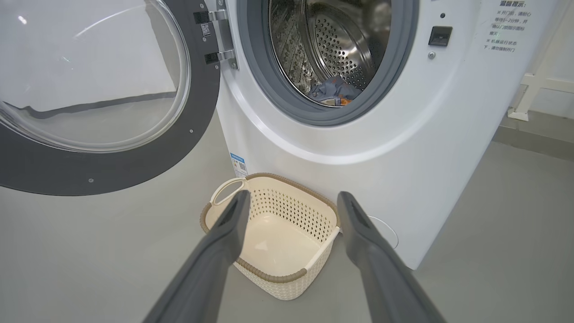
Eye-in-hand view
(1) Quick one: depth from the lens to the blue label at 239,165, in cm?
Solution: about 68.3 cm
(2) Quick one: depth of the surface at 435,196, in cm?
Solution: about 33.6 cm
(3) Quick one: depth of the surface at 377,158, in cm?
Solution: about 36.6 cm
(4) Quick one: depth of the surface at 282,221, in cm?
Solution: about 59.4 cm
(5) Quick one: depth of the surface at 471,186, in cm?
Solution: about 64.0 cm
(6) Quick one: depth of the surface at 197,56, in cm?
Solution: about 42.5 cm
